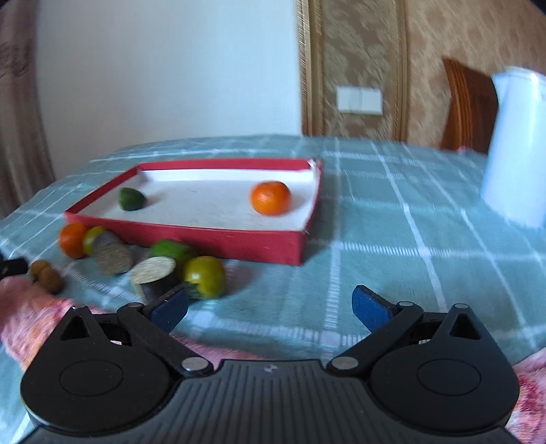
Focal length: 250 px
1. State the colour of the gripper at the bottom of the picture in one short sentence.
The gripper is black.
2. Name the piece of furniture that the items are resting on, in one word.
Table
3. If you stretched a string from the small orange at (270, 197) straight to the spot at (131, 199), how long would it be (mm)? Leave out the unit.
189
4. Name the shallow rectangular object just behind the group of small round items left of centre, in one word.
Tray
